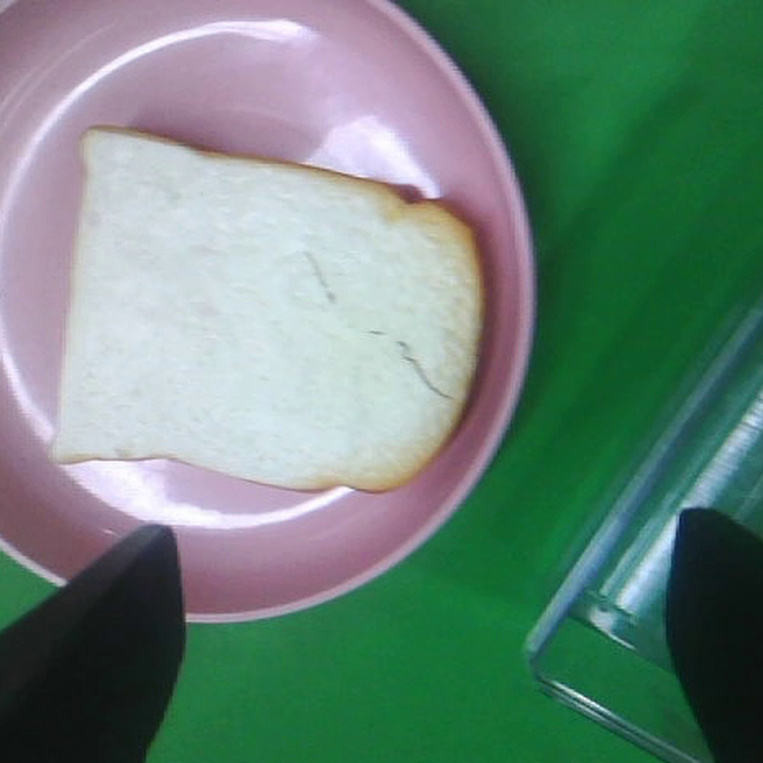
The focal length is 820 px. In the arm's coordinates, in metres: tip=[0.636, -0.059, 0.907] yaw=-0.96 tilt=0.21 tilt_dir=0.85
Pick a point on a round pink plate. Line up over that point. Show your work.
Round pink plate: pixel (338, 86)
Where the gripper would land: (426, 400)
Offset right in the image ≈ -0.029 m
Offset up in the image ≈ 0.095 m
Image right, in the arm's axes = (cos(yaw), sin(yaw)) = (cos(-0.96), sin(-0.96)) = (0.574, -0.819)
Image up, in the arm's axes = (-sin(yaw), cos(yaw)) = (0.819, 0.574)
Move = offset right × image right + offset up × image up = -0.029 × (0.574, -0.819) + 0.095 × (0.819, 0.574) = (0.061, 0.078) m
Target = tip + move = (0.636, -0.059) + (0.061, 0.078) = (0.697, 0.019) m
Distance to move = √(0.061² + 0.078²) = 0.099 m
Lined up before moving (within 0.02 m)? 0.099 ≥ 0.02, so no
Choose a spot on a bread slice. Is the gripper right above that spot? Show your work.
Bread slice: pixel (276, 315)
Where the gripper would land: (426, 400)
Offset right in the image ≈ -0.047 m
Offset up in the image ≈ 0.025 m
Image right, in the arm's axes = (cos(yaw), sin(yaw)) = (cos(-0.96), sin(-0.96)) = (0.574, -0.819)
Image up, in the arm's axes = (-sin(yaw), cos(yaw)) = (0.819, 0.574)
Move = offset right × image right + offset up × image up = -0.047 × (0.574, -0.819) + 0.025 × (0.819, 0.574) = (-0.007, 0.053) m
Target = tip + move = (0.636, -0.059) + (-0.007, 0.053) = (0.629, -0.006) m
Distance to move = √((-0.007)² + 0.053²) = 0.053 m
Lined up (within 0.02 m)? 0.053 ≥ 0.02, so no
